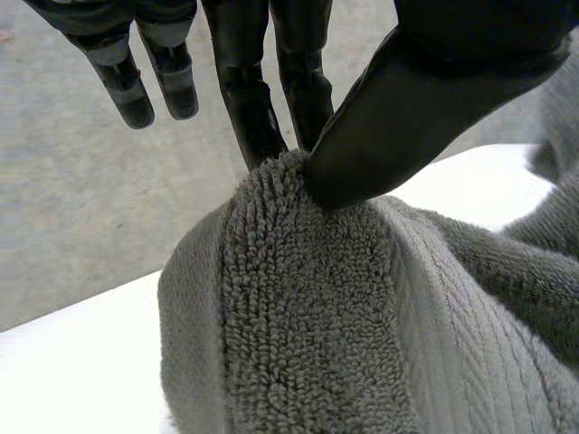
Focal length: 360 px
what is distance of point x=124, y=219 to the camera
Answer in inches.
23.8
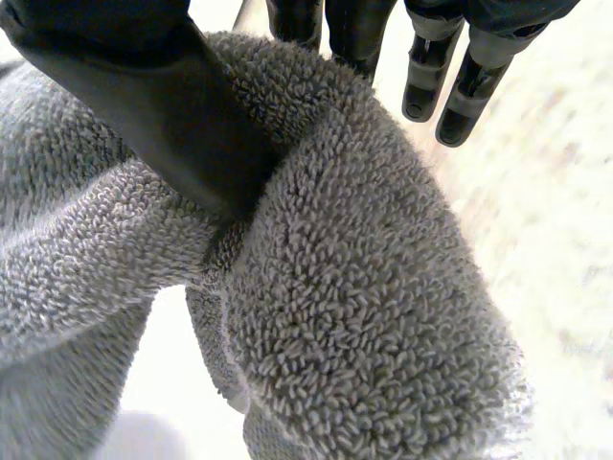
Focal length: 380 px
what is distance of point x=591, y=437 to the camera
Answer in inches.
20.1
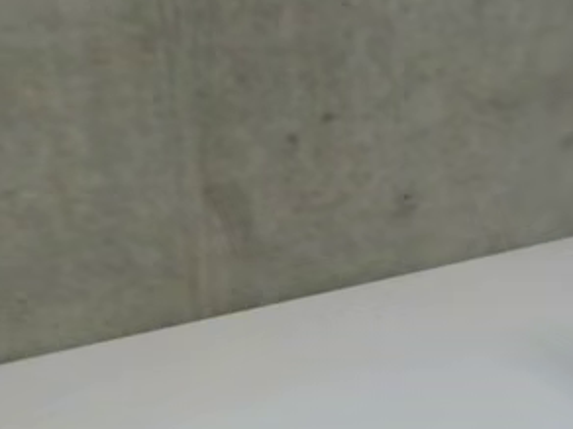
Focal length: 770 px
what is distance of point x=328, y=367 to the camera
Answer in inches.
24.2
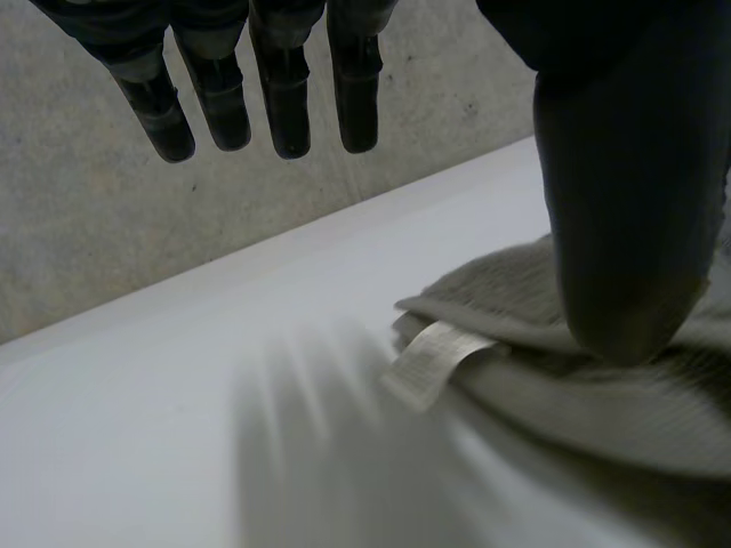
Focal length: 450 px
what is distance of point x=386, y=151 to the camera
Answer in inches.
26.1
